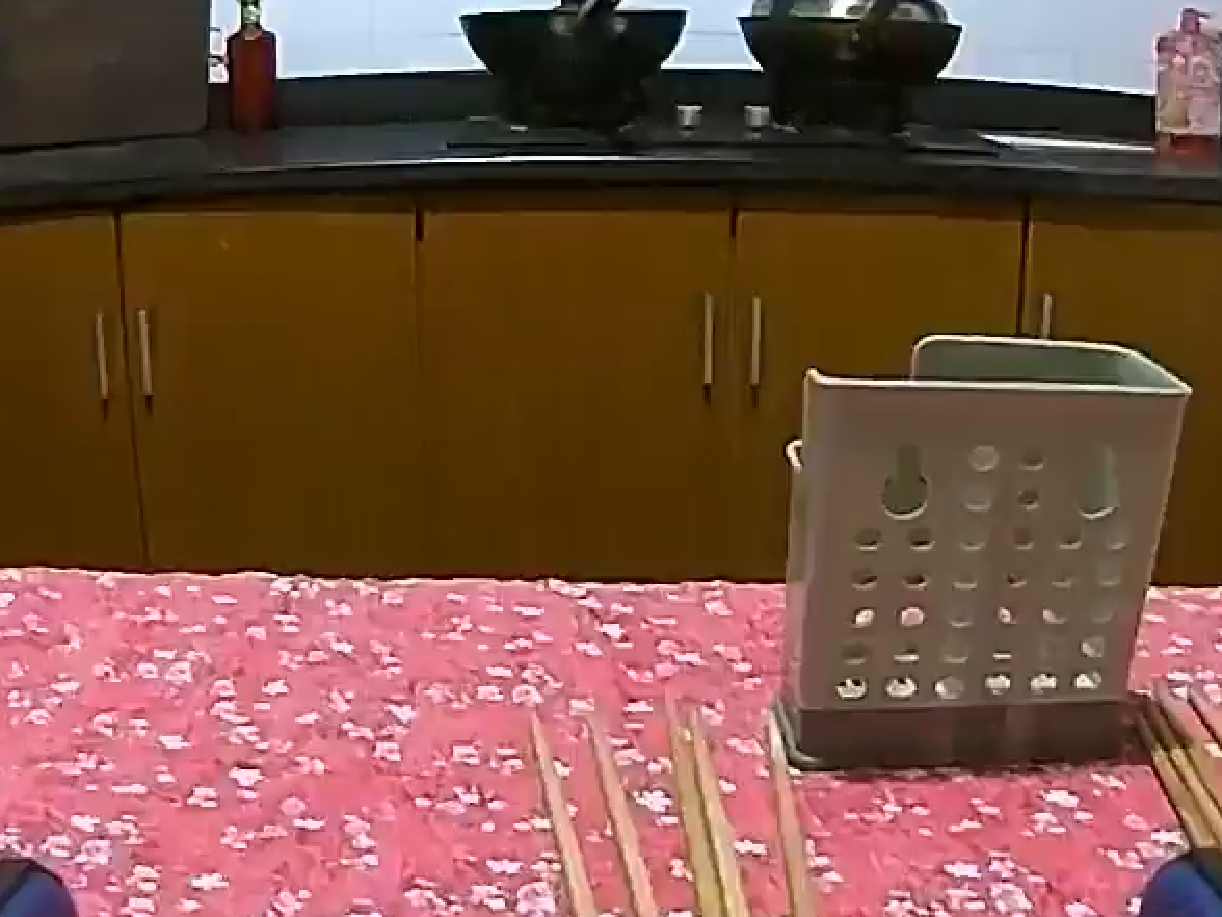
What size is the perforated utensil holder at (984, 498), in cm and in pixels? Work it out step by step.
Actual span ≈ 15.8 cm
Edges: (975, 764), (992, 338)
Apparent span = √((992 - 975)² + (764 - 338)²) = 426 px
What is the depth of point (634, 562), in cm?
167.3
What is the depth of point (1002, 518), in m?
0.421
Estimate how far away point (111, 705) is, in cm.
48.4
